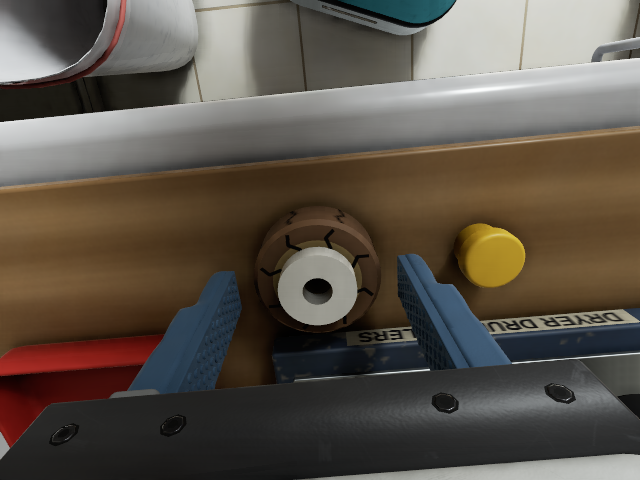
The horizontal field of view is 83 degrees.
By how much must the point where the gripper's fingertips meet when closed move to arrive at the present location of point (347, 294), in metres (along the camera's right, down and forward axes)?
(0.013, 0.004, -0.009)

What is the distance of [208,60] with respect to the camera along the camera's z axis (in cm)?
102.5

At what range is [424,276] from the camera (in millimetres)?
137

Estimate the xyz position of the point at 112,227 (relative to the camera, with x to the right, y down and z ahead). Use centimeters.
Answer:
(-10.2, -0.6, 17.7)

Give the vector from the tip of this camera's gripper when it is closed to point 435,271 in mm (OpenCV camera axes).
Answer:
(61, -3, 25)

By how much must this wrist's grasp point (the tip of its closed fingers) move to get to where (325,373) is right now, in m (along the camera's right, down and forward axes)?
(0.004, 0.052, 0.028)

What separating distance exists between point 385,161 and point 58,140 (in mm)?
159

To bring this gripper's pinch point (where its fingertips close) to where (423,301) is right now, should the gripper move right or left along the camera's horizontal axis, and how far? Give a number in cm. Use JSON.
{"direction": "right", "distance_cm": 3.6}

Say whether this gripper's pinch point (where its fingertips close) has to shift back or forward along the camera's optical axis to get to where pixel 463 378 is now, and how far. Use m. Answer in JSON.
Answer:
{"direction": "back", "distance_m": 0.092}

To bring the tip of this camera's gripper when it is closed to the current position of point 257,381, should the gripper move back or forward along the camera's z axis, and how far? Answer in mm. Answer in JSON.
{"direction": "forward", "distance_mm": 50}

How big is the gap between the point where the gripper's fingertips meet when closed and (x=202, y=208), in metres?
0.066

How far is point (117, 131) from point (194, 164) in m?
0.039

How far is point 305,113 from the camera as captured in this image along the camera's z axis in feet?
0.566

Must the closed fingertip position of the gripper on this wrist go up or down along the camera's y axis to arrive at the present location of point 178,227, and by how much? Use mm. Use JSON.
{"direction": "up", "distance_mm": 25}

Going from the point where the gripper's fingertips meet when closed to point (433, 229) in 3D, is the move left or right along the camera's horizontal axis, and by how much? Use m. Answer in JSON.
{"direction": "right", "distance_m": 0.058}

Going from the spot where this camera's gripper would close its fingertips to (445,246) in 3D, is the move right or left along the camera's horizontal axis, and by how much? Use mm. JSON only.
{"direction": "right", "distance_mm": 65}

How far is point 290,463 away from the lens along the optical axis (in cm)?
5.8

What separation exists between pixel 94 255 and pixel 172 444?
15.1 cm

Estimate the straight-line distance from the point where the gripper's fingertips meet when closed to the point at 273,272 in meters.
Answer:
0.020

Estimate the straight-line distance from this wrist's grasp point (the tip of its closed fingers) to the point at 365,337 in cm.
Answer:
5.1
